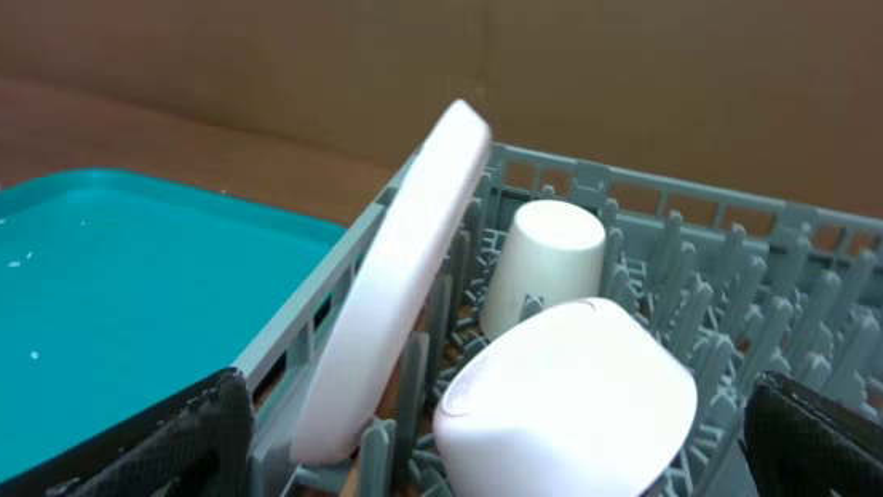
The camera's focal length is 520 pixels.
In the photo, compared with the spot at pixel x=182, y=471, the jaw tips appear higher.
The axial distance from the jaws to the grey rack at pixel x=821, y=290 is 0.245 m.
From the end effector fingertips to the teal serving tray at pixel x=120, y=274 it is 0.404 m.
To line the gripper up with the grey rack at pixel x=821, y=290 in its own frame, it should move 0.234 m right and 0.138 m down.
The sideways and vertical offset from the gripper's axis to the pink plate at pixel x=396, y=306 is 0.034 m left and 0.031 m down.
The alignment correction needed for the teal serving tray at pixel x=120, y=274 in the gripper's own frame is 0.284 m left and 0.134 m down.
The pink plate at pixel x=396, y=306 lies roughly 0.086 m from the fingertips.
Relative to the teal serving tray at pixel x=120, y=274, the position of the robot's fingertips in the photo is lower.
